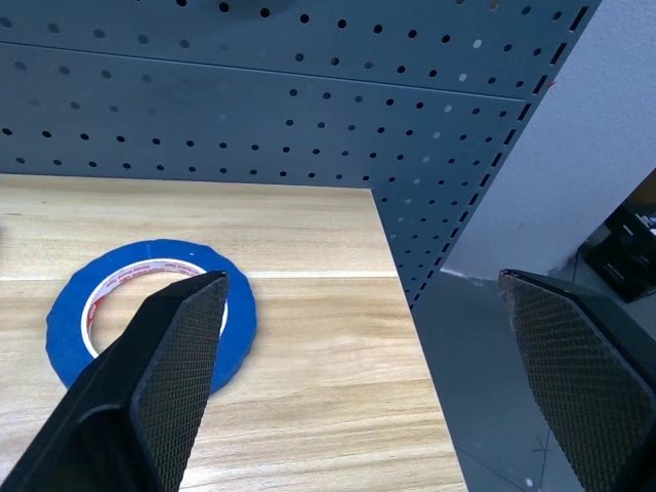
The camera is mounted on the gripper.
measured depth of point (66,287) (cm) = 23.9
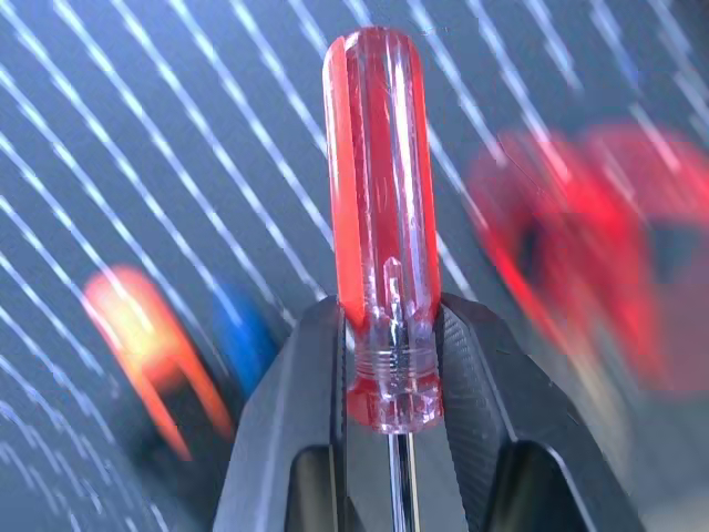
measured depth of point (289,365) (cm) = 7.1
